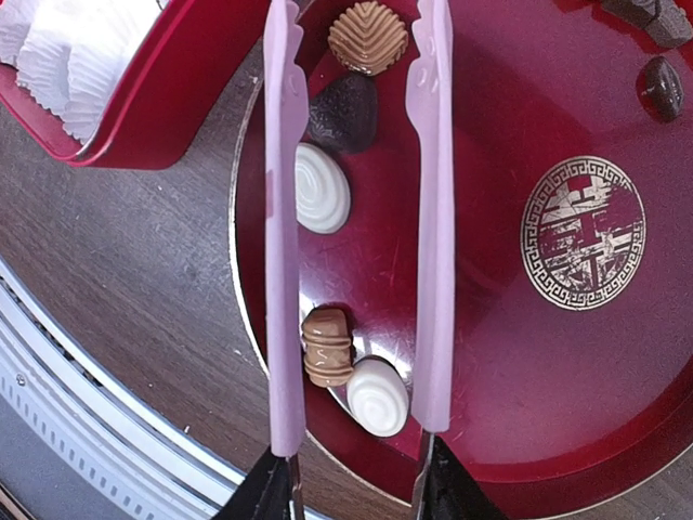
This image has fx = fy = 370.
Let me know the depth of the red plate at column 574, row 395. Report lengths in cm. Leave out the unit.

15.7

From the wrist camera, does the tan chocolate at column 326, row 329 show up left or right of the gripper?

left

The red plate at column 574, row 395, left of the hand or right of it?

right

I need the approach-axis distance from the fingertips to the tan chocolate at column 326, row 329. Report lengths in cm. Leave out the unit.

6.0

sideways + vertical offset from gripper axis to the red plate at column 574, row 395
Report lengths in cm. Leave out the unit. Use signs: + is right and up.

(11.3, -4.2)

